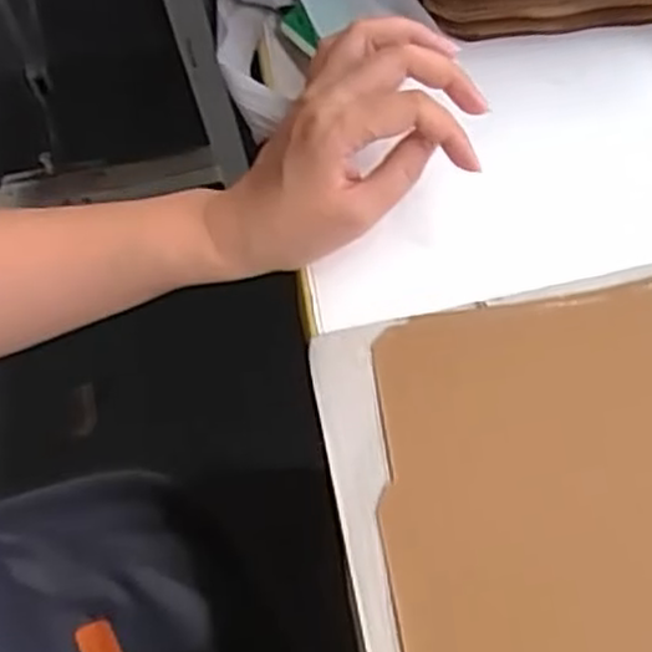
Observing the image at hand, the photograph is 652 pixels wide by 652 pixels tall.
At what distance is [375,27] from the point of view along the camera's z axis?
1.318 feet

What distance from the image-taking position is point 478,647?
39.2cm

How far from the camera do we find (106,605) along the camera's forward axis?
48.7cm

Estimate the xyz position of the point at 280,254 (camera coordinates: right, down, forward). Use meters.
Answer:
(-0.020, -0.036, 0.421)

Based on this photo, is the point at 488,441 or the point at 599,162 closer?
the point at 488,441

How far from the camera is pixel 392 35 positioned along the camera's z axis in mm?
398

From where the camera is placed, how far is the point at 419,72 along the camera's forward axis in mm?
398

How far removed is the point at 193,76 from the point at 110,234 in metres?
0.584

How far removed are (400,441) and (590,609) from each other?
10.9cm

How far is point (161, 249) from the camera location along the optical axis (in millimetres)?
420

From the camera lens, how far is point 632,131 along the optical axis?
0.522 meters

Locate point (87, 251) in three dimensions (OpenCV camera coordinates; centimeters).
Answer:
(-10.6, -3.7, 41.8)

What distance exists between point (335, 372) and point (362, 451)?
39mm

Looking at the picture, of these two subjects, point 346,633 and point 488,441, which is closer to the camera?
point 488,441

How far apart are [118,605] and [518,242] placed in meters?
0.310

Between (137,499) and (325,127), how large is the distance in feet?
0.931

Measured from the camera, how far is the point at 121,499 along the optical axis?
57.0 cm

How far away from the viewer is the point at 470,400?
398mm

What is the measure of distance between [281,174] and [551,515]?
0.196 meters

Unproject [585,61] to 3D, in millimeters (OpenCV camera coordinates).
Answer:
(162, -165, 503)
